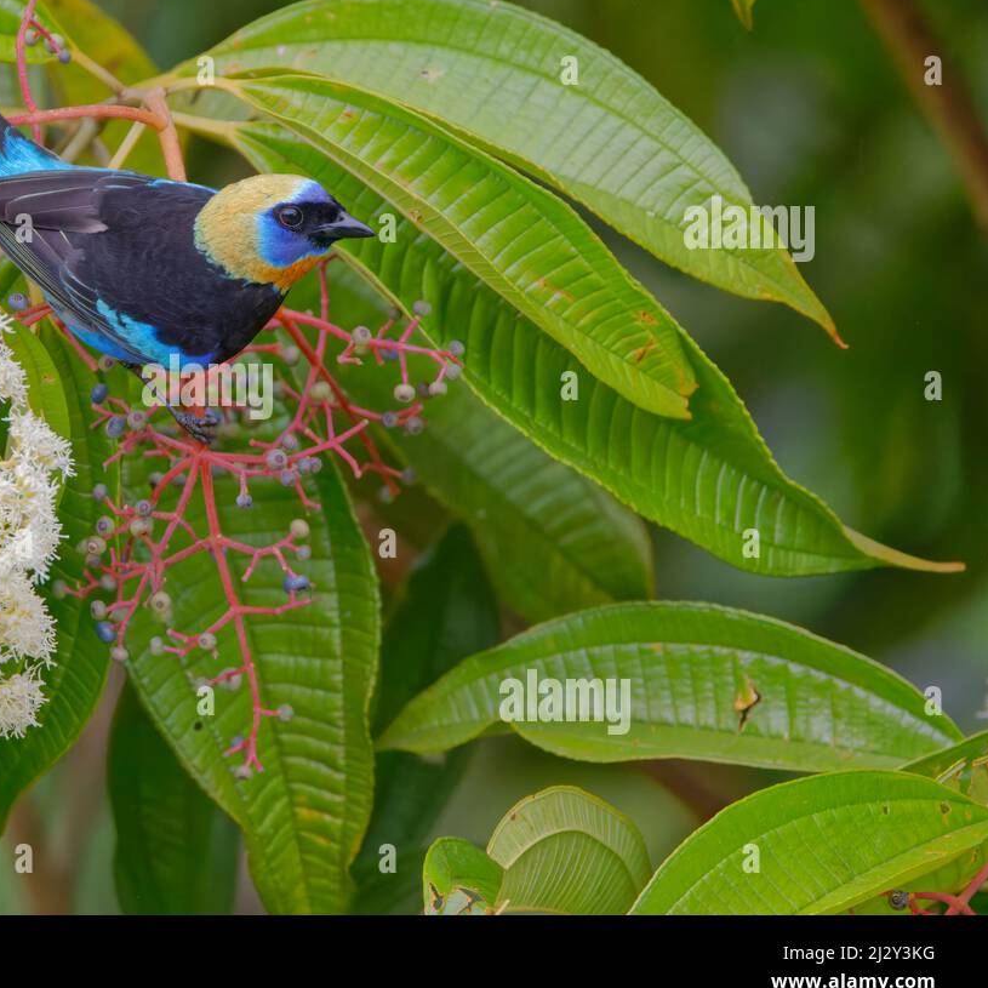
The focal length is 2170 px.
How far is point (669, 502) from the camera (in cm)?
49.7
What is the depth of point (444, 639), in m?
0.590
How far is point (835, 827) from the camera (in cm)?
48.1
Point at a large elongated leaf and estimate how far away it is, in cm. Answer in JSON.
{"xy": [601, 423], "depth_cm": 49.8}
